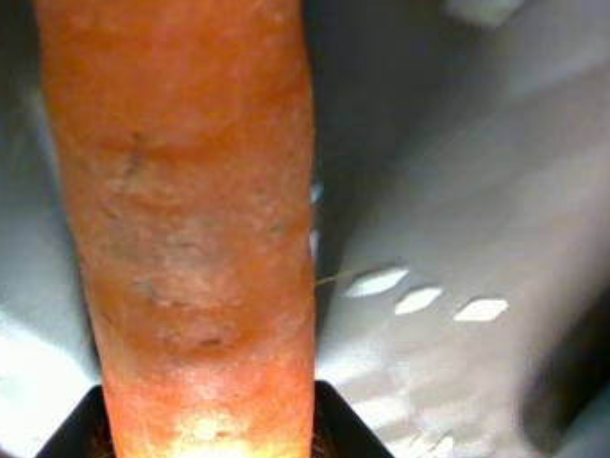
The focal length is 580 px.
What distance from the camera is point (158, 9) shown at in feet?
0.14

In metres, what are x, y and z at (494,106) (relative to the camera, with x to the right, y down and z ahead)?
(0.020, -0.013, 0.066)

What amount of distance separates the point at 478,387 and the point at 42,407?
0.08 metres

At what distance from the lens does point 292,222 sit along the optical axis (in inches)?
2.41

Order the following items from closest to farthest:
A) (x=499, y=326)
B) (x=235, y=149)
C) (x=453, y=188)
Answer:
(x=235, y=149)
(x=453, y=188)
(x=499, y=326)

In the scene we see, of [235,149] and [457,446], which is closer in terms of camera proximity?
[235,149]

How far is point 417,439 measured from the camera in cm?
13.6

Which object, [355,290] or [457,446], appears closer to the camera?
[355,290]

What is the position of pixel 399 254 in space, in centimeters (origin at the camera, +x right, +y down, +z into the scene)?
(1.3, 0.3, 8.3)

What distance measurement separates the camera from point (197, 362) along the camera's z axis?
63 millimetres

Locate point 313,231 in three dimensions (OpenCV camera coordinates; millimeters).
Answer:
(1, 0, 76)

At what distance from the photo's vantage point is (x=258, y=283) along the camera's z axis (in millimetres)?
61

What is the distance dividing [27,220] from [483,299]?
2.73 inches

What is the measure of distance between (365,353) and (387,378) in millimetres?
12

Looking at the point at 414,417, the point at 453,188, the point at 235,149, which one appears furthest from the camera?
the point at 414,417

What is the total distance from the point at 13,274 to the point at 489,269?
0.07 meters

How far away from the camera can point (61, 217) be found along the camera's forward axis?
0.06m

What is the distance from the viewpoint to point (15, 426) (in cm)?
9.6

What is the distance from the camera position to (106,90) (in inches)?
1.87

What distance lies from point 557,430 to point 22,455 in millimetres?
120

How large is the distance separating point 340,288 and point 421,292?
0.043 feet

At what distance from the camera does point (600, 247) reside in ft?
0.30
